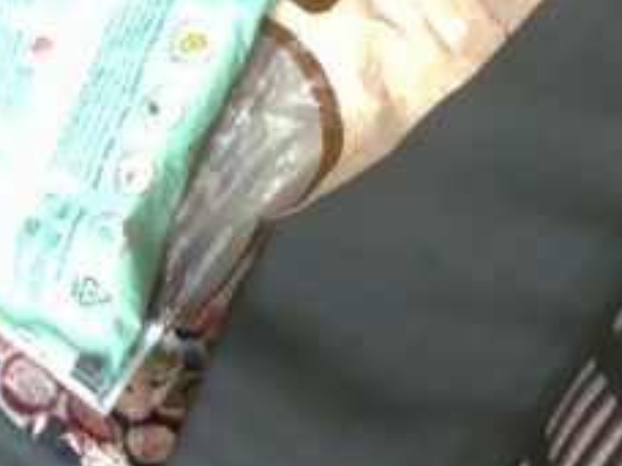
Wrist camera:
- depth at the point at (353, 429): 31.4 cm
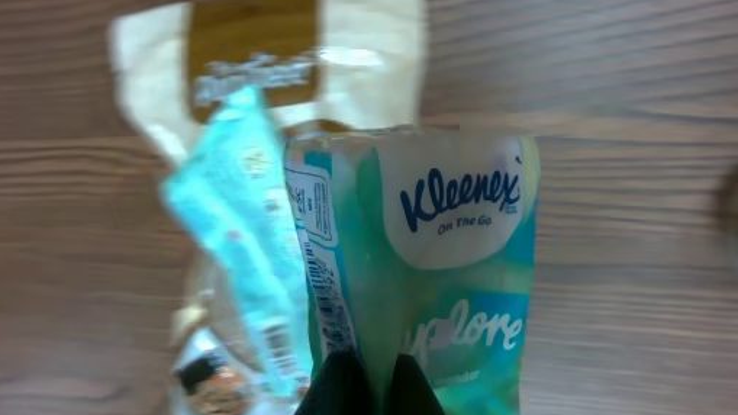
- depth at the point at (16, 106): 28.5 cm
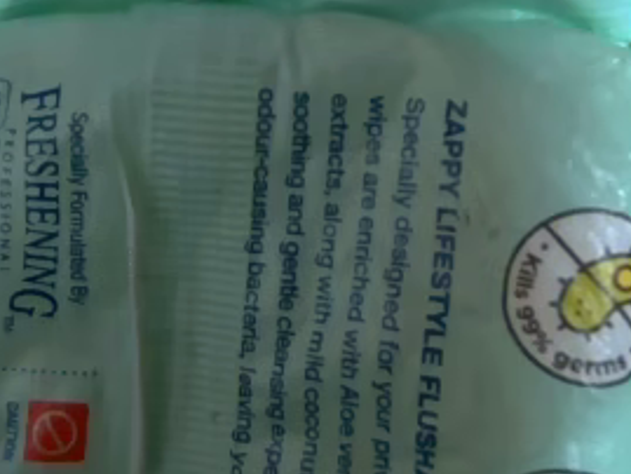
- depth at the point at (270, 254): 6.6 cm
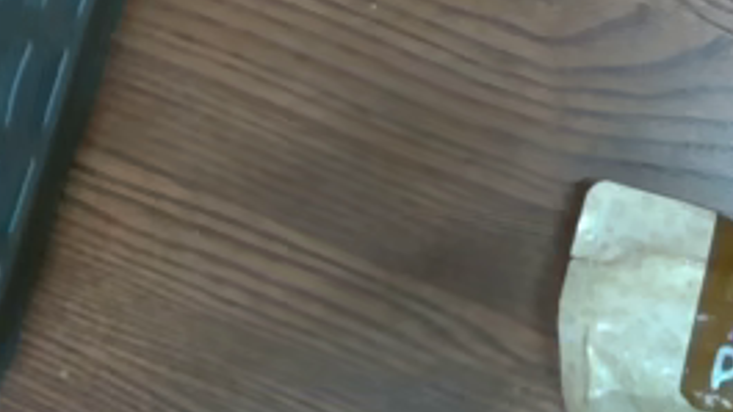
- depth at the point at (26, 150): 30.2 cm
